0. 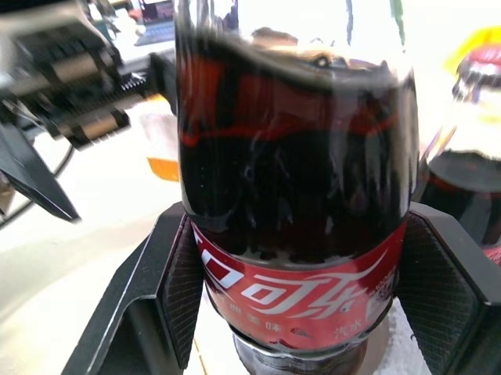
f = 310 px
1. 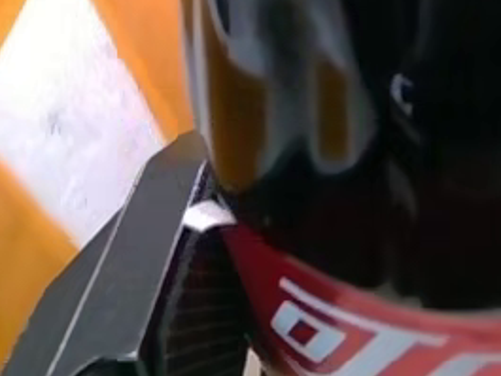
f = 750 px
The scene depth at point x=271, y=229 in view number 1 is 62 millimeters.
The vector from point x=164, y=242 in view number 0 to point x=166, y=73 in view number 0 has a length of 112 millimeters.
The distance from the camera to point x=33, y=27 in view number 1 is 111 millimeters.
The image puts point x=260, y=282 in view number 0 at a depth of 60 millimeters.
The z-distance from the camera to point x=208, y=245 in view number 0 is 66 millimeters.
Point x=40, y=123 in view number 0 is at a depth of 136 millimeters.
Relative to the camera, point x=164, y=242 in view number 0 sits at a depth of 67 millimeters.
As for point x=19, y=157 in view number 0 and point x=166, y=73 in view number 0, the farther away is point x=166, y=73 in view number 0.
